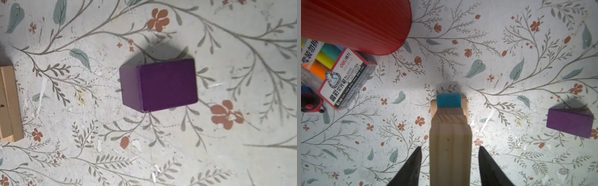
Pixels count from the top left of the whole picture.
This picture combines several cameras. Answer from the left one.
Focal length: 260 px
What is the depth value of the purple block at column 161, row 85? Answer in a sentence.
The purple block at column 161, row 85 lies at roughly 17.8 cm from the camera.
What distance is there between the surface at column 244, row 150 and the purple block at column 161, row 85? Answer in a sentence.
The surface at column 244, row 150 and the purple block at column 161, row 85 sit about 6.6 cm from each other.
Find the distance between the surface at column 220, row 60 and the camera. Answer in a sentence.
Along the camera's viewing axis, the surface at column 220, row 60 is 18.2 cm out.
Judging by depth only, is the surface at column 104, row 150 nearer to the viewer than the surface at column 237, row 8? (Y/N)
N.
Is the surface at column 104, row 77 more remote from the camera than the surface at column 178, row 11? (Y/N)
Y.
